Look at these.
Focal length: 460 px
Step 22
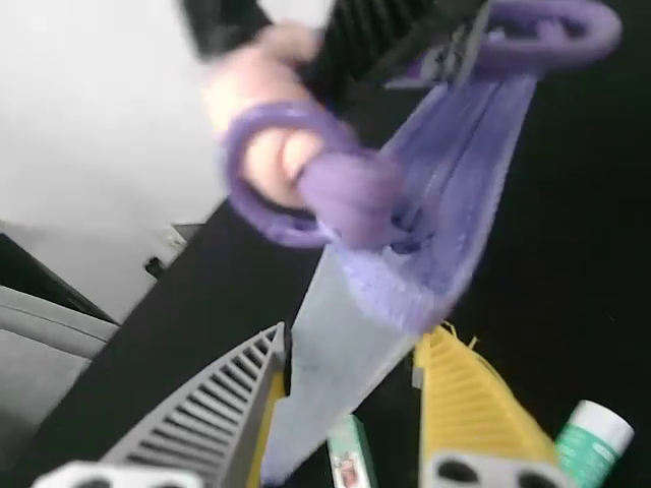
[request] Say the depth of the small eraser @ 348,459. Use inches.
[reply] ~9.7 inches.
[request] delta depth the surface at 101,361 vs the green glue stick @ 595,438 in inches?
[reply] ~10.5 inches.
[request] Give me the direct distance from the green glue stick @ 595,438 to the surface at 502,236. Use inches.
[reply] ~5.6 inches.
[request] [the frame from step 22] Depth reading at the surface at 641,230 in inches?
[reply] ~10.2 inches.
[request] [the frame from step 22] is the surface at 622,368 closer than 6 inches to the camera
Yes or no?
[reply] No.
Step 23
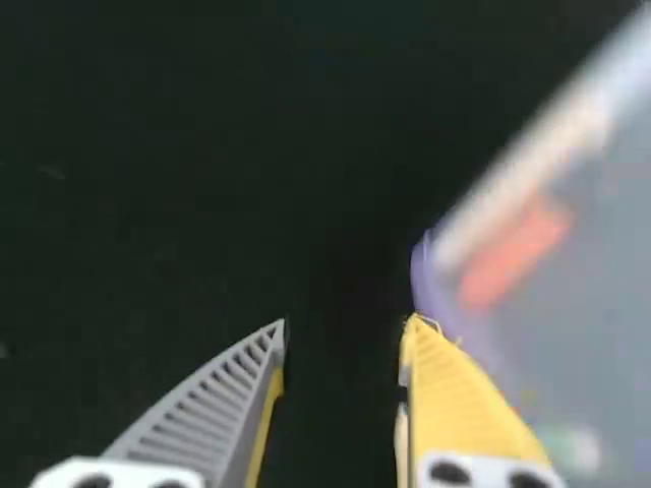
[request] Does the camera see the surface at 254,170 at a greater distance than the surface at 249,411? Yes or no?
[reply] Yes.
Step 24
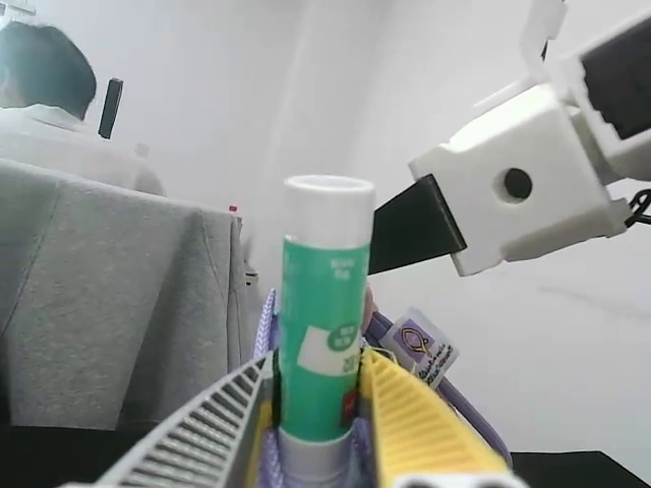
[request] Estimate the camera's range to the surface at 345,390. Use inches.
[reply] ~4.2 inches.
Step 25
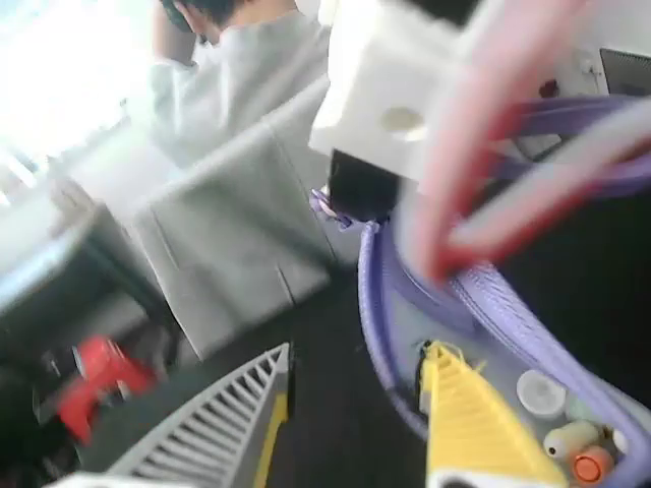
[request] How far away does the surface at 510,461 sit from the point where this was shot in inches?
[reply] ~3.1 inches.
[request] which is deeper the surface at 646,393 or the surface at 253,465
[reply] The surface at 646,393.
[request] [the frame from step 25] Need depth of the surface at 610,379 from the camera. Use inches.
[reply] ~11.4 inches.
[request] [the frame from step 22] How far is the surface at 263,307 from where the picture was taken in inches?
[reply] ~15.2 inches.
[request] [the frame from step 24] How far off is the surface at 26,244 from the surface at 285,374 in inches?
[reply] ~20.3 inches.
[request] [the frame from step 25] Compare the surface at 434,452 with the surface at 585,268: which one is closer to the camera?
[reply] The surface at 434,452.
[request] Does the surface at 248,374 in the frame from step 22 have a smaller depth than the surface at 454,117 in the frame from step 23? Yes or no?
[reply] Yes.
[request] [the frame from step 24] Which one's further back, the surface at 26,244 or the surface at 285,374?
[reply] The surface at 26,244.
